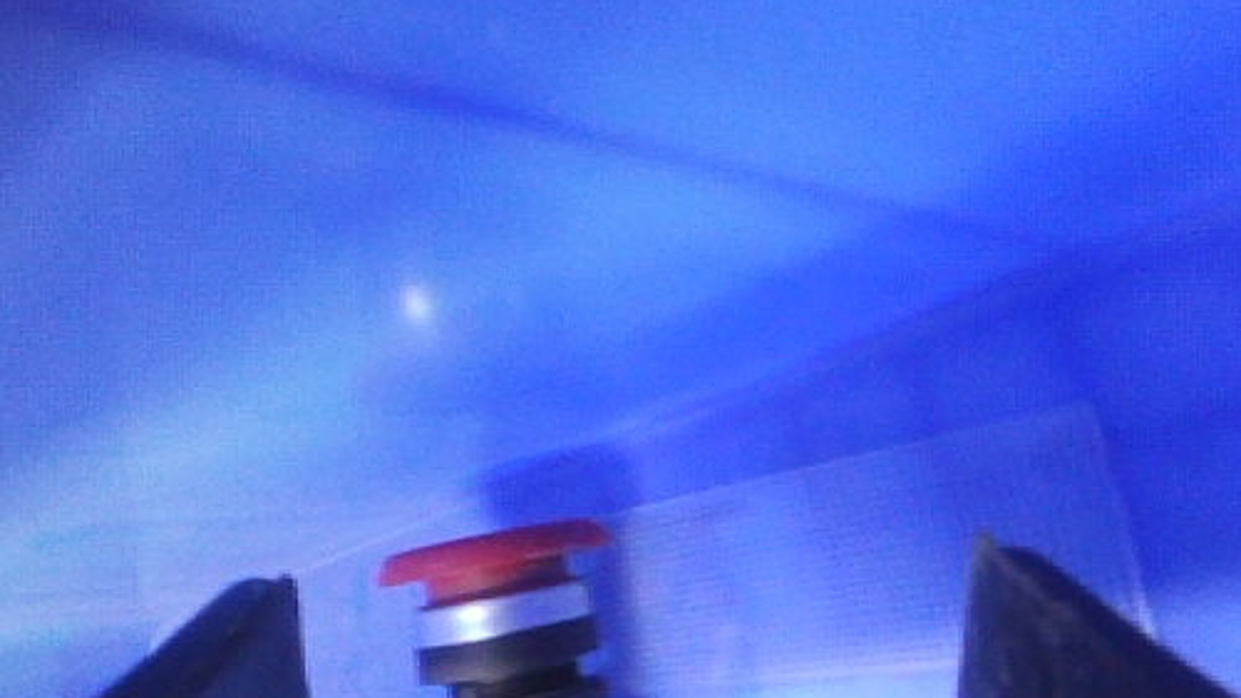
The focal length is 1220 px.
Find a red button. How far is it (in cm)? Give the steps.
Position in the image: (462, 570)
Opposite edges: (381, 584), (606, 542)
Size in the image = sqrt((606 - 381)^2 + (584 - 542)^2) = 229 px
Physical size ≈ 3.7 cm
Depth = focal length * physical size / size in the image = 1220 * 3.7 / 229 = 19.7 cm
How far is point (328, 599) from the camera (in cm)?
27.1
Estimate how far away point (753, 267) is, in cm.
14.0
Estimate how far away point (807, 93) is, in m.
0.101
